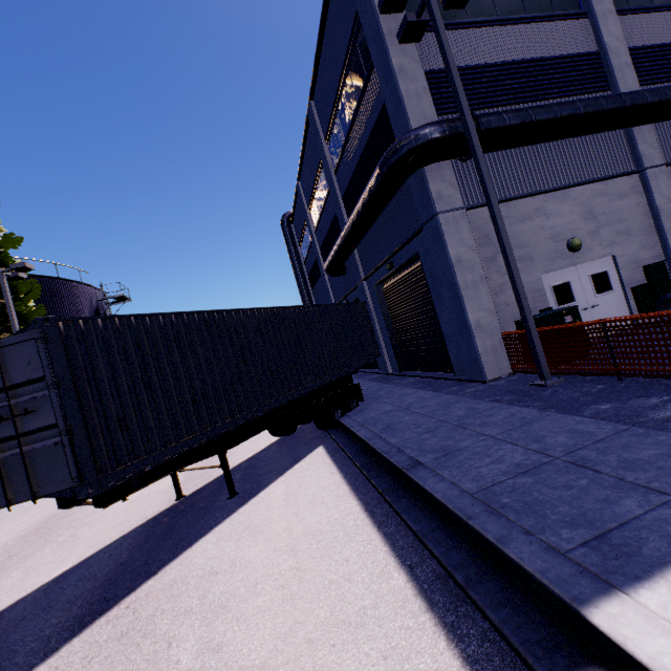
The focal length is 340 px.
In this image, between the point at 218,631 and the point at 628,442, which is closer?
the point at 218,631

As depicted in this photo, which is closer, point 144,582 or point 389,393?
point 144,582

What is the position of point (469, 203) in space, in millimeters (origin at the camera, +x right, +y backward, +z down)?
(4062, -10195, -3998)

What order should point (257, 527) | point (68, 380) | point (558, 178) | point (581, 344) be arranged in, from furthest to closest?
point (558, 178), point (581, 344), point (257, 527), point (68, 380)

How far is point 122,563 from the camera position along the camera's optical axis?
17.3 feet

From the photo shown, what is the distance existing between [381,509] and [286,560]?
140 centimetres

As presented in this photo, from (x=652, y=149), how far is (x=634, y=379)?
33.3 ft

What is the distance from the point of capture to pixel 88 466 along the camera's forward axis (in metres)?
4.42

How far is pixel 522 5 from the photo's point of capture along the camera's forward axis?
37.4 ft

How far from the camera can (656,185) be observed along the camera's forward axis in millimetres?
11422

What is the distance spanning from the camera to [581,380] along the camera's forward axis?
24.4 feet

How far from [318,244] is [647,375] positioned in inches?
866

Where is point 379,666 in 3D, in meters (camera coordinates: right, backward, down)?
(0.32, -2.47, 2.44)

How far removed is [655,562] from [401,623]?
76.1 inches

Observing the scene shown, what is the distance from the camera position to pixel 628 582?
2.28 metres

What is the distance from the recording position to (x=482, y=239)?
10180 mm

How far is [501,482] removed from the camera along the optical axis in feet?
13.0

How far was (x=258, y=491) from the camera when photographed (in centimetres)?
667

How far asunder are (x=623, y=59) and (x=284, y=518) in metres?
17.6

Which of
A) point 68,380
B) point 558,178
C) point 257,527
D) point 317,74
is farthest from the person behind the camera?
point 317,74

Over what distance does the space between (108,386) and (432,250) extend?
904cm

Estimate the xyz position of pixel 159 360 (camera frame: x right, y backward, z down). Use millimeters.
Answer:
(-2995, -5723, 420)

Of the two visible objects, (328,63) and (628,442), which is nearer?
(628,442)
